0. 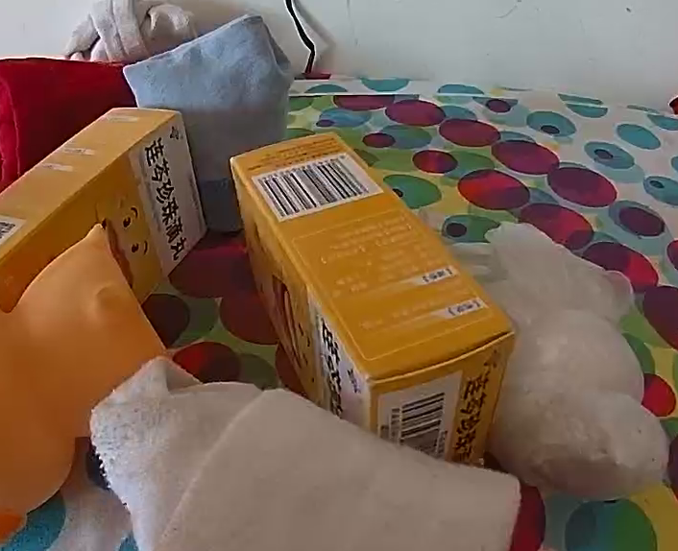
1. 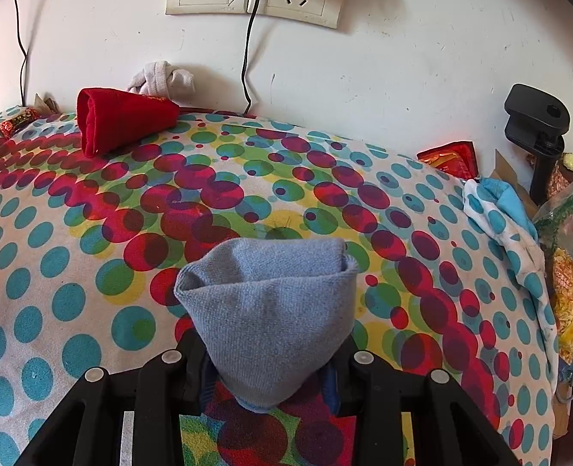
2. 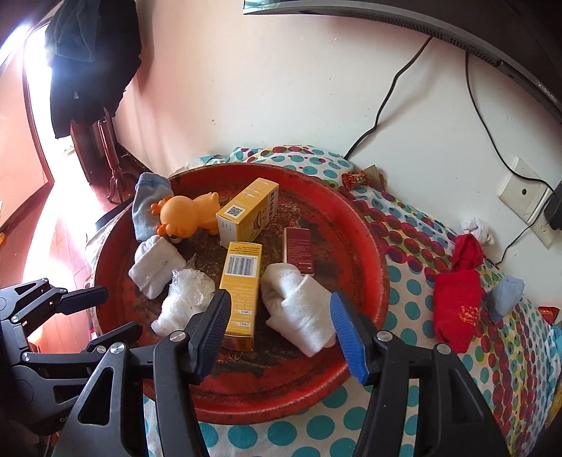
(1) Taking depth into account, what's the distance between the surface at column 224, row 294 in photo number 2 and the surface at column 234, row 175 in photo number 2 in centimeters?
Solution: 25.7
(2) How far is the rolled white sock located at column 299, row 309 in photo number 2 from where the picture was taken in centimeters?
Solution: 15.7
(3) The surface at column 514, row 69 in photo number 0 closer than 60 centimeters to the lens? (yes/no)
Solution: yes
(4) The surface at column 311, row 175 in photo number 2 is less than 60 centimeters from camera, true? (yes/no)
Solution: yes
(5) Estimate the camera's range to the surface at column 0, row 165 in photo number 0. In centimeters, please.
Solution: 23.8
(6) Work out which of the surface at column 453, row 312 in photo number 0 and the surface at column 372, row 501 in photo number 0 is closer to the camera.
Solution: surface at column 372, row 501 in photo number 0
